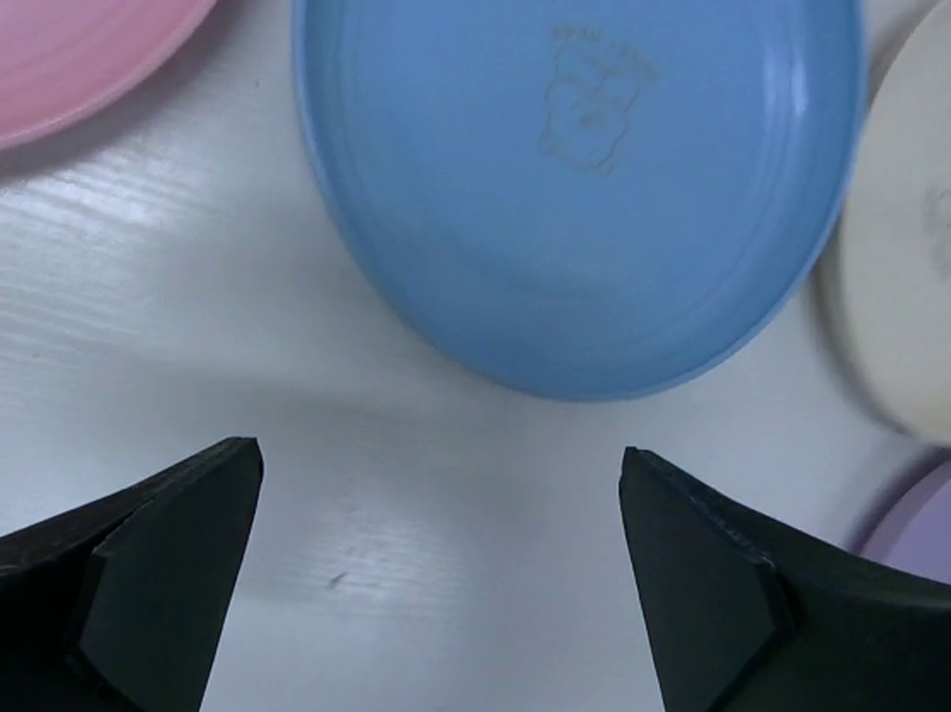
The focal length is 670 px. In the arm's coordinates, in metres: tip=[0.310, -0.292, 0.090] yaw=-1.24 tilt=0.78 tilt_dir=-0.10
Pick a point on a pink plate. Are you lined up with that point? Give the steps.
Pink plate: pixel (24, 51)
Where the gripper would land if lowered straight down: (355, 395)
Error right in the picture ~ -0.084 m
Error up in the picture ~ 0.097 m
Picture right, in the arm's axes = (cos(yaw), sin(yaw)) = (cos(-1.24), sin(-1.24)) = (0.325, -0.946)
Picture up, in the arm's axes = (-sin(yaw), cos(yaw)) = (0.946, 0.325)
Move = error right * picture right + error up * picture up = -0.084 * (0.325, -0.946) + 0.097 * (0.946, 0.325) = (0.064, 0.111) m
Target = tip + move = (0.310, -0.292) + (0.064, 0.111) = (0.374, -0.181) m
Distance to move = sqrt(0.064**2 + 0.111**2) = 0.128 m
Lined up (within 0.02 m)? 0.128 >= 0.02, so no
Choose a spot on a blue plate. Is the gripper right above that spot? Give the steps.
Blue plate: pixel (582, 167)
Where the gripper would land if lowered straight down: (355, 395)
Error right in the picture ~ 0.081 m
Error up in the picture ~ 0.075 m
Picture right, in the arm's axes = (cos(yaw), sin(yaw)) = (cos(-1.24), sin(-1.24)) = (0.325, -0.946)
Picture up, in the arm's axes = (-sin(yaw), cos(yaw)) = (0.946, 0.325)
Move = error right * picture right + error up * picture up = 0.081 * (0.325, -0.946) + 0.075 * (0.946, 0.325) = (0.097, -0.052) m
Target = tip + move = (0.310, -0.292) + (0.097, -0.052) = (0.407, -0.344) m
Distance to move = sqrt(0.097**2 + (-0.052)**2) = 0.110 m
Lined up (within 0.02 m)? 0.110 >= 0.02, so no
